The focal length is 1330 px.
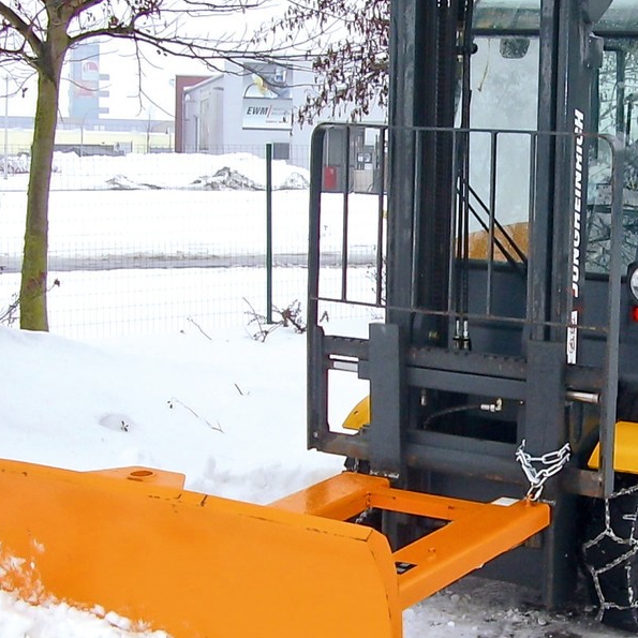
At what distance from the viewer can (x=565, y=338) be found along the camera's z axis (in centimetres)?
479

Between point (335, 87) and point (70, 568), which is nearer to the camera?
point (70, 568)

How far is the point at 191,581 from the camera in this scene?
4.00 meters

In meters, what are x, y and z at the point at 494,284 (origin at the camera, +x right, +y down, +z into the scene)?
(0.73, -0.14, 5.49)

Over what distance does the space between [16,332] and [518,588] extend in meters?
3.91

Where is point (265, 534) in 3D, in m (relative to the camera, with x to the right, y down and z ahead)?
(-0.15, 0.62, 3.83)

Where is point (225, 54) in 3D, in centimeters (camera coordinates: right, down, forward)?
(-64, -182, 927)

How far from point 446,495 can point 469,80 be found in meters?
1.68

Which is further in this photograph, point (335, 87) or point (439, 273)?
point (335, 87)

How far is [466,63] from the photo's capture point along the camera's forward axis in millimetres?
5335

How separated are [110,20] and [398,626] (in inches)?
240

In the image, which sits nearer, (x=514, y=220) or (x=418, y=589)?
(x=418, y=589)

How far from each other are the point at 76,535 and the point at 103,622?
282 mm

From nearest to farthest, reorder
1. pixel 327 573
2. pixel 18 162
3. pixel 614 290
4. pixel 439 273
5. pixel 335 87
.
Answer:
pixel 327 573 < pixel 614 290 < pixel 439 273 < pixel 335 87 < pixel 18 162

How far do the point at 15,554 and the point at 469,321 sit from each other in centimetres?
214

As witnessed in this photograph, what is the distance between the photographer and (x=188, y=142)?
64.0 meters

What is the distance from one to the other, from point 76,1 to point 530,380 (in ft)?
16.2

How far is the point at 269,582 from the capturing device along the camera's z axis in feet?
12.7

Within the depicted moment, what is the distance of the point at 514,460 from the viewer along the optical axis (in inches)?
193

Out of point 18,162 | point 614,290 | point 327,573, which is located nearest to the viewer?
point 327,573

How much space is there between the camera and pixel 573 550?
204 inches

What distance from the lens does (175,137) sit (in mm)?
62119

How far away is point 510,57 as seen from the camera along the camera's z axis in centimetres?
547
